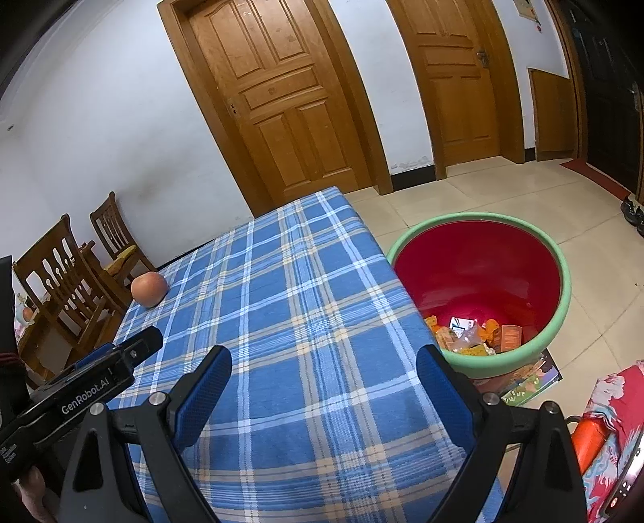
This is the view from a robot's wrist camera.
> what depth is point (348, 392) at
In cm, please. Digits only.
18.1
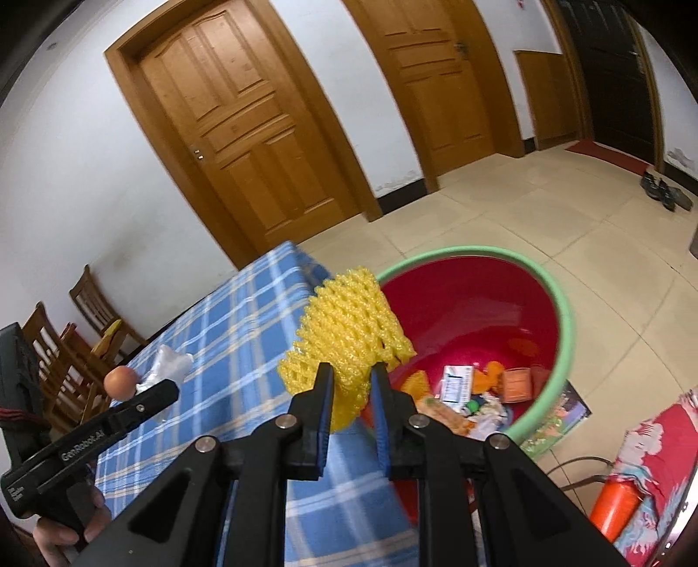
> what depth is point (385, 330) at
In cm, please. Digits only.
13.5
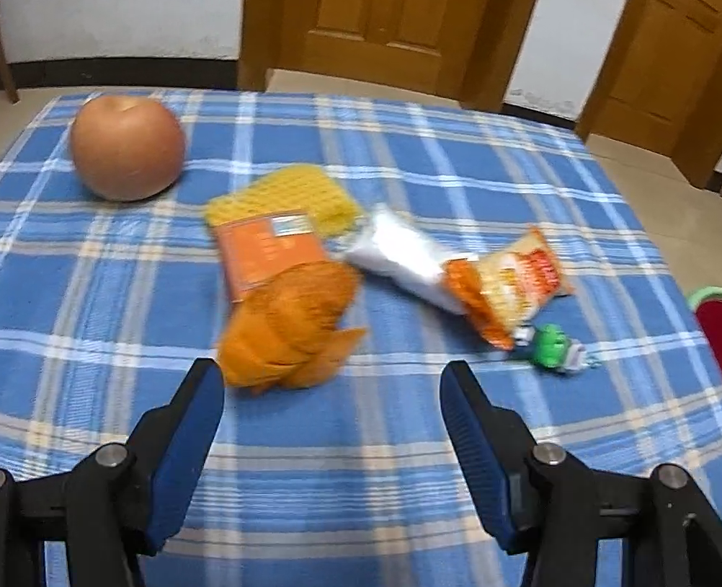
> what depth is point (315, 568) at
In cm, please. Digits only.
14.8
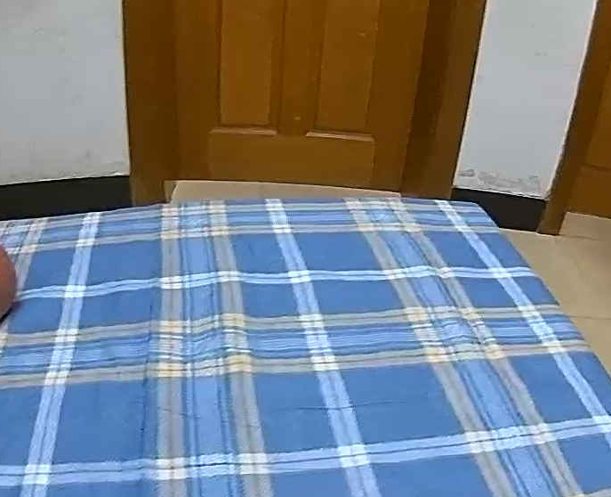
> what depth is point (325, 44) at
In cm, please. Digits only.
166.3
